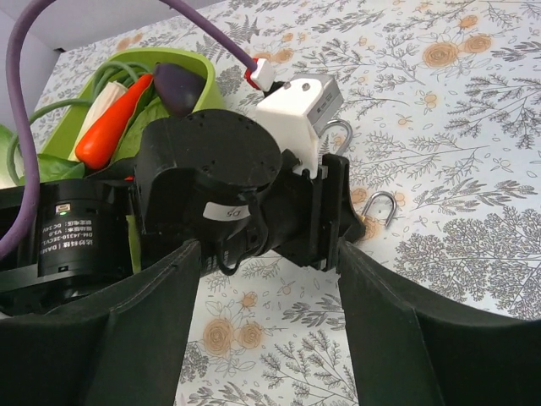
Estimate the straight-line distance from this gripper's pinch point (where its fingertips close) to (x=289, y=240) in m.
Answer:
0.129

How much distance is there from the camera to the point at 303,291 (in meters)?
0.364

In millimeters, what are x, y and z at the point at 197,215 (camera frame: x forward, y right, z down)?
(177, -39, 5)

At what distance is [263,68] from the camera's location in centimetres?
24.5

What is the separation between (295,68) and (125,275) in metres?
0.410

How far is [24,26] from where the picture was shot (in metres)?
0.207

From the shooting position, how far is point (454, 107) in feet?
1.228

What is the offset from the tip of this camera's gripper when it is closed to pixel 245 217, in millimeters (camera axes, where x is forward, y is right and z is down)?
(39, -13, -13)

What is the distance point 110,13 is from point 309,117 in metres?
0.732

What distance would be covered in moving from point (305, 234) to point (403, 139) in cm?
19.4

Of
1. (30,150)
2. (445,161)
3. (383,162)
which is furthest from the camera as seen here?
(383,162)

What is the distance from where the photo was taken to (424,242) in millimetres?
333

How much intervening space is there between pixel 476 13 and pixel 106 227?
48.4 cm

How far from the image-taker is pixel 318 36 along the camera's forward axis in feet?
1.643

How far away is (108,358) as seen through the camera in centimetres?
6.7

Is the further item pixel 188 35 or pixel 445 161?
pixel 188 35

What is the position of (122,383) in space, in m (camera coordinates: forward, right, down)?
(0.074, -0.033, 0.040)

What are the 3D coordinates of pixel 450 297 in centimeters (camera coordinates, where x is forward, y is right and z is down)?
(30.7, 16.7, 8.4)

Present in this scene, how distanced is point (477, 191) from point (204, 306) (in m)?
0.328

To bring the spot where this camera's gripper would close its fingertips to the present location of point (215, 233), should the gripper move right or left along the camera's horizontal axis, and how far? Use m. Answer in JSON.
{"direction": "left", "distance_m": 0.030}

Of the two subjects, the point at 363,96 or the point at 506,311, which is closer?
the point at 506,311

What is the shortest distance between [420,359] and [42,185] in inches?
8.30

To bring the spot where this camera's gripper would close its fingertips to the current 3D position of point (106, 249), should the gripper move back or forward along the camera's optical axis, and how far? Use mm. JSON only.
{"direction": "forward", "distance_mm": 33}

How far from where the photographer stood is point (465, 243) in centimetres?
31.9

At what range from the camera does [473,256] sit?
0.312 meters

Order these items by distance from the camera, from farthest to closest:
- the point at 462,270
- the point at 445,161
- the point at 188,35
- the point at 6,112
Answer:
the point at 6,112, the point at 188,35, the point at 445,161, the point at 462,270

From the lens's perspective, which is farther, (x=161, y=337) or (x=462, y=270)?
(x=462, y=270)
